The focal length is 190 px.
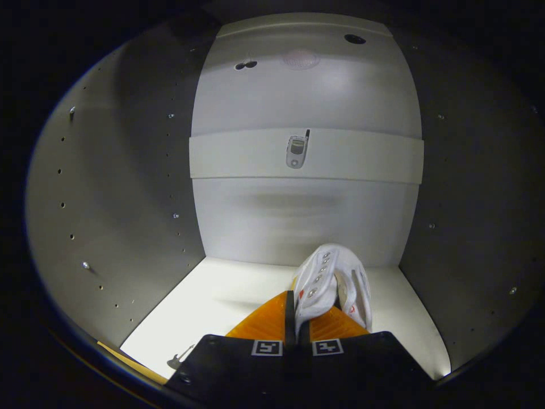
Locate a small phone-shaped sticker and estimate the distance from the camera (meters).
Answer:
[297, 150], 0.234 meters

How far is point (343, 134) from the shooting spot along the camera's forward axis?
0.21 m

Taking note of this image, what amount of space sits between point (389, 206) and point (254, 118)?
0.781 ft

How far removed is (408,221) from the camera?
0.734ft

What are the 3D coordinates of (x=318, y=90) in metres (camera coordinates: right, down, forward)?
(0.055, -0.179, 0.203)

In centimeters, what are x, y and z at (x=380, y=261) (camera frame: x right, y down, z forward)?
(17.5, 10.6, 25.5)

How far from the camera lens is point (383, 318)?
0.493 feet

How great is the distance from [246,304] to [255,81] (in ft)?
1.15

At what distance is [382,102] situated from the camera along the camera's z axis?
18.5 cm

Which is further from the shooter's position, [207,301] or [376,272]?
[376,272]

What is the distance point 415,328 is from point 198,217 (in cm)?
37.3

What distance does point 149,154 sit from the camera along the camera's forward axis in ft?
0.62

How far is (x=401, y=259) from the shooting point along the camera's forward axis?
0.24m

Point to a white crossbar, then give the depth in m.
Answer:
(248, 153), 0.250 m

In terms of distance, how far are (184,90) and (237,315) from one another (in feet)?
1.21

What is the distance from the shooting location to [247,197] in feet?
0.89

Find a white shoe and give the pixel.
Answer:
(333, 278)

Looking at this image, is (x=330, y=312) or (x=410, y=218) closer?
(x=330, y=312)

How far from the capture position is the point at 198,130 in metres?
0.26

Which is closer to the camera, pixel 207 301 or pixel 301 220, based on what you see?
pixel 207 301
